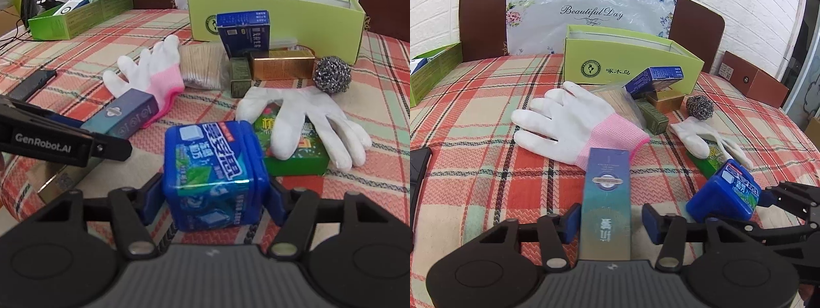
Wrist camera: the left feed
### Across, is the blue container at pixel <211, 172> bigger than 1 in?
yes

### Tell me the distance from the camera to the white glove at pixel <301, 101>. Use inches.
8.3

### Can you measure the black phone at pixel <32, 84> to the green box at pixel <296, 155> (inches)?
16.1

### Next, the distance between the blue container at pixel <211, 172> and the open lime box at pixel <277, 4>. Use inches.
11.4

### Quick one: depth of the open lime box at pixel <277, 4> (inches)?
12.3

